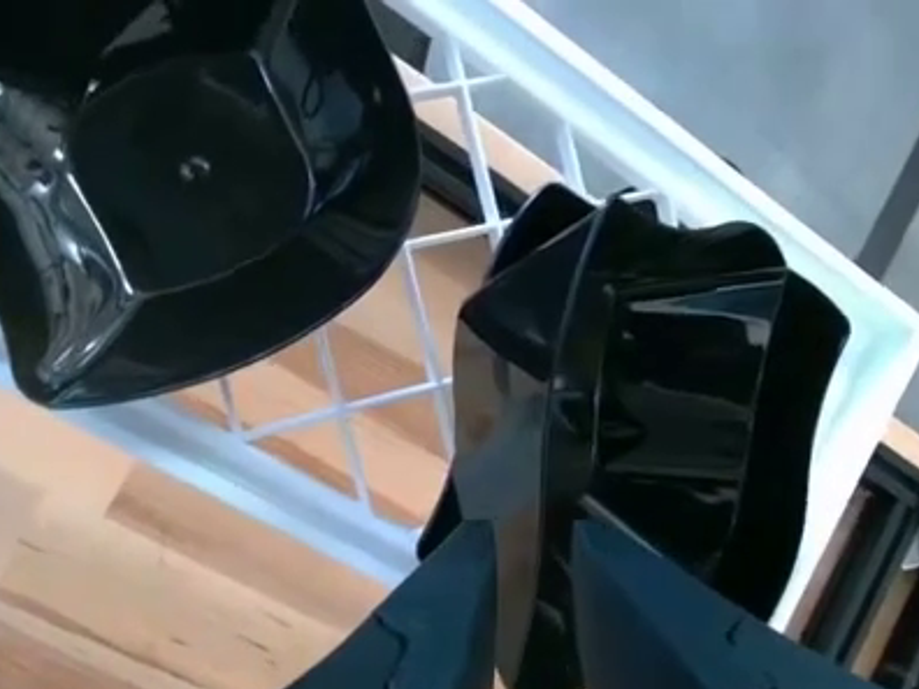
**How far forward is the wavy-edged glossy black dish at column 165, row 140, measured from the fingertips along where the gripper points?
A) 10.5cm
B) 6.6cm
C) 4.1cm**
B

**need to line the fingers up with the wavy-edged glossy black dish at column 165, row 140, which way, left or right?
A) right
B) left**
B

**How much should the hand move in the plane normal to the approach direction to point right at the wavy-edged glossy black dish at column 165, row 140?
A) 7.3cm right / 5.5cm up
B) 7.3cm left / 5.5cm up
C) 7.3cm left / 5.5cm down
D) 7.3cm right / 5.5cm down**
B

